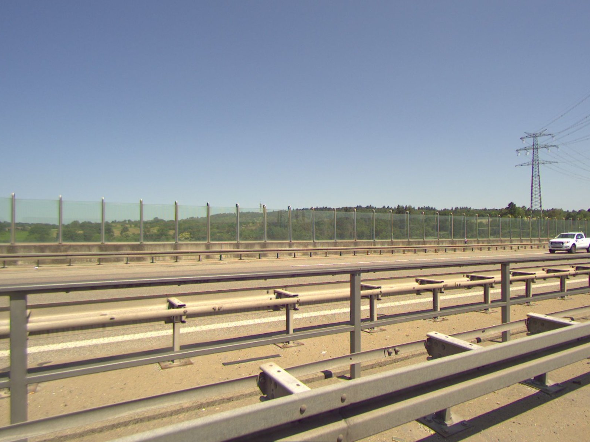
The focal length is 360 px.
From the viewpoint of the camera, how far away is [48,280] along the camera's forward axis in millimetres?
12019

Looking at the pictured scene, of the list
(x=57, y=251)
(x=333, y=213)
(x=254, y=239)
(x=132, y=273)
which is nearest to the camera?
(x=132, y=273)

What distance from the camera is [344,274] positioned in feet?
43.9

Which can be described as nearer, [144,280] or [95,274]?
[144,280]

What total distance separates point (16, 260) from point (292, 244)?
16.0 m

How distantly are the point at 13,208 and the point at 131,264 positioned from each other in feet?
20.7

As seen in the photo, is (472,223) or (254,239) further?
(472,223)

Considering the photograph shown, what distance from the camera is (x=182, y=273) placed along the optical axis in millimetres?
14439

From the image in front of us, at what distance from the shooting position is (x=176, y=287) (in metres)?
10.2

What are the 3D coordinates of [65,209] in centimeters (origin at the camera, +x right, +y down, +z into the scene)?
(-1236, -59, 1981)

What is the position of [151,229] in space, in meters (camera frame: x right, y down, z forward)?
(-8.59, 0.49, 21.82)

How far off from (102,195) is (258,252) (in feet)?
32.0

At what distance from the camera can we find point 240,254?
24.3 m

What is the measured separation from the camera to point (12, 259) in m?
18.5

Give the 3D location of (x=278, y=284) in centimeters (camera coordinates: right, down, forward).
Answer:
(-48, 179, 1055)

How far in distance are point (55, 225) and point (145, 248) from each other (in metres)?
4.62

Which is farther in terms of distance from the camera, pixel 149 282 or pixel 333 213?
pixel 333 213

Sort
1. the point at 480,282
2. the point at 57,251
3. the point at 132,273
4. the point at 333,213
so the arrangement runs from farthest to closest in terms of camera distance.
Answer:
the point at 333,213, the point at 57,251, the point at 132,273, the point at 480,282

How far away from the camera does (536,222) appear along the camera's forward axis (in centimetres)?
4325

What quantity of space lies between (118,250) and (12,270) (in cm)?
456

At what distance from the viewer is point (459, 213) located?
36465mm

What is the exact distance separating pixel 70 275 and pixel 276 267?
811 centimetres

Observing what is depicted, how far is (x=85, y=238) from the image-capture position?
20.2 m
